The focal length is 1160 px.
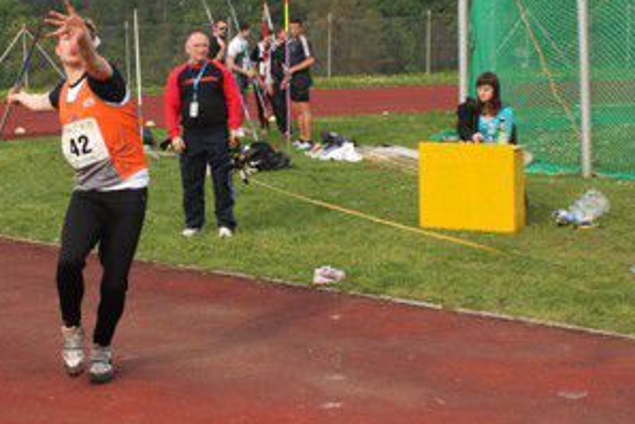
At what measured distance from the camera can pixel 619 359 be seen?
6948 mm

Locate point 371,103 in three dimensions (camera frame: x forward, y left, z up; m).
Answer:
(30.03, -1.38, 2.80)

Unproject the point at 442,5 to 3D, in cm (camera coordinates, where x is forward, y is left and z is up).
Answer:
(6466, -686, 1144)

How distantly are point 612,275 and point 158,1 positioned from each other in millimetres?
64102

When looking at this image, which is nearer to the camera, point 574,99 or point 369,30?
point 574,99

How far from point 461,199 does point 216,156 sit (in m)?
2.29

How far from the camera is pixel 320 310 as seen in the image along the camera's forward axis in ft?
26.9

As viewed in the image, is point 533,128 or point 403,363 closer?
point 403,363

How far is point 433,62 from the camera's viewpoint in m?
42.9

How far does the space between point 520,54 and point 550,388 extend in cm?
977

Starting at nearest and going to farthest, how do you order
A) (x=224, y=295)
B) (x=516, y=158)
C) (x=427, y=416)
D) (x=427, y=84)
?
(x=427, y=416)
(x=224, y=295)
(x=516, y=158)
(x=427, y=84)

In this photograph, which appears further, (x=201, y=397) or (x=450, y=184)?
(x=450, y=184)

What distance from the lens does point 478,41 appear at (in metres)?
16.9

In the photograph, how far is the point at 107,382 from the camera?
6557 millimetres

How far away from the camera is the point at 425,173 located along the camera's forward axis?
1105 centimetres

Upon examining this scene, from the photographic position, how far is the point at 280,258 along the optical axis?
388 inches

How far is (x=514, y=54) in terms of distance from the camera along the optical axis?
1575cm

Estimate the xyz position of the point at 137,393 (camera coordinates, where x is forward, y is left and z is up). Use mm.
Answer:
(6369, 987, -993)

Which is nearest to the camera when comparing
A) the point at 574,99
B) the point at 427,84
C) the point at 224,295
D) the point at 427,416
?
the point at 427,416

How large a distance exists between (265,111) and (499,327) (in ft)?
38.5

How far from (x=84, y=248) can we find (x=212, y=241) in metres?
4.30

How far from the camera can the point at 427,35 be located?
138 ft

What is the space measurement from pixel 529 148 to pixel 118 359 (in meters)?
9.32
